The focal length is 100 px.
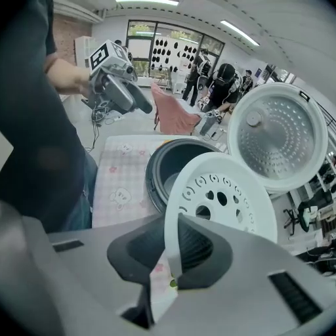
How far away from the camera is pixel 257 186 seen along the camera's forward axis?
14.2cm

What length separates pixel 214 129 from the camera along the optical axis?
2214 mm

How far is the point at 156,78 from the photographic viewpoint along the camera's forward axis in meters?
2.994

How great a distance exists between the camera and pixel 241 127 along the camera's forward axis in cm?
23.9

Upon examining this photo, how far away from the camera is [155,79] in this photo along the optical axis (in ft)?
9.966

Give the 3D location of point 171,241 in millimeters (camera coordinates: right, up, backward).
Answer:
(3, -76, -89)

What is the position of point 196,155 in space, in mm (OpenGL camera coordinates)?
(94, 42, -317)

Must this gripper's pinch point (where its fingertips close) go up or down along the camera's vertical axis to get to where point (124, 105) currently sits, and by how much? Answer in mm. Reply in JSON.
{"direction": "up", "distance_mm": 172}

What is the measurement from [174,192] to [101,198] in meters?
0.402

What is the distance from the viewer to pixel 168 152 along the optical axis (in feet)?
0.866

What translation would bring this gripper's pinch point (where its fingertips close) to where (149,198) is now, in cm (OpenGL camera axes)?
(-8.0, -7.7, -30.0)

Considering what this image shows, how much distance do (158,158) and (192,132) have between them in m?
1.548

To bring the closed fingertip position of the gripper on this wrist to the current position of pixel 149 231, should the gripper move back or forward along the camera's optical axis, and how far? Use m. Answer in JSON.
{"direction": "back", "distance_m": 0.031}

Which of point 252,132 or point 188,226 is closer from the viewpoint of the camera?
point 188,226

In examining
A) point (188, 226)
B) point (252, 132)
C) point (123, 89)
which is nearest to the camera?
point (188, 226)

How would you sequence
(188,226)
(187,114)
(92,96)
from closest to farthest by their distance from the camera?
(188,226) → (92,96) → (187,114)

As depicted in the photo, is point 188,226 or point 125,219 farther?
point 125,219

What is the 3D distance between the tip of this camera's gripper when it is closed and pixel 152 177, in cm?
11.7

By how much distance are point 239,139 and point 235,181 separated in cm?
17.6

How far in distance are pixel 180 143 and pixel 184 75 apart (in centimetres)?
396.0

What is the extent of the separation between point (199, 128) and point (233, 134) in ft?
6.198

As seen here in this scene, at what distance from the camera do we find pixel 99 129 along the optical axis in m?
1.661

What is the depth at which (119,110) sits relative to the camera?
240 millimetres

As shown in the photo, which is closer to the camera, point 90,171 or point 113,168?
point 90,171

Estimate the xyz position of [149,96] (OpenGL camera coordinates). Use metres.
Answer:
(-0.624, 2.364, -2.830)

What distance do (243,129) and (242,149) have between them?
60mm

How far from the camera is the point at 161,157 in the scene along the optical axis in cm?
24.5
